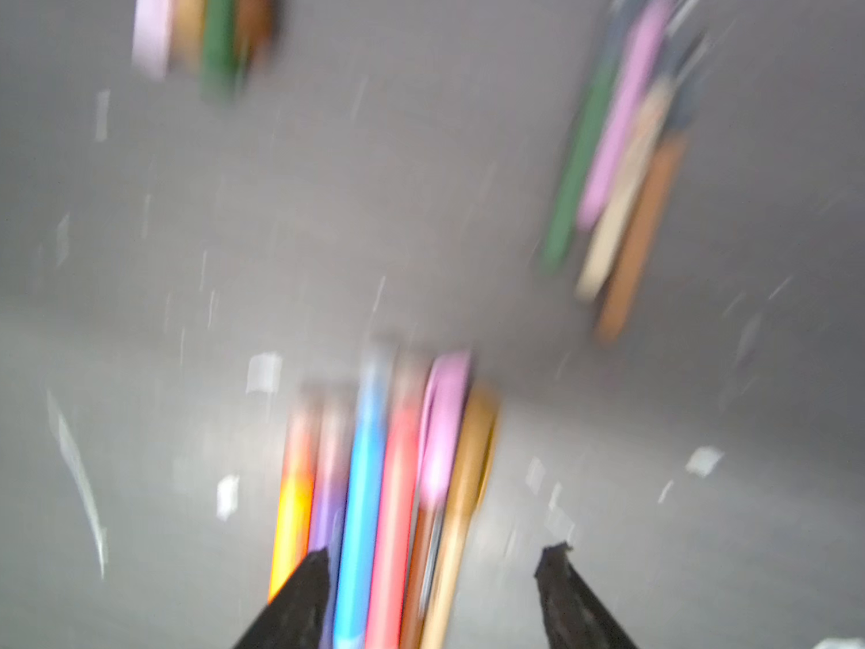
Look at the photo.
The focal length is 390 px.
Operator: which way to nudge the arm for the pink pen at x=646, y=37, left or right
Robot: Right
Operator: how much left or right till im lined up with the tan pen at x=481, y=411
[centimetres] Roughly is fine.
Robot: Right by 2 cm
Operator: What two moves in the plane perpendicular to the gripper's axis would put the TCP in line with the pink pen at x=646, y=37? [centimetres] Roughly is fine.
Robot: Right by 9 cm and up by 12 cm
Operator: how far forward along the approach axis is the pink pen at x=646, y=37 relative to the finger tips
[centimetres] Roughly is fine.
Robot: 14 cm
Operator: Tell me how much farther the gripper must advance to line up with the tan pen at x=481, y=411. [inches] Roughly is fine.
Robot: 3 in
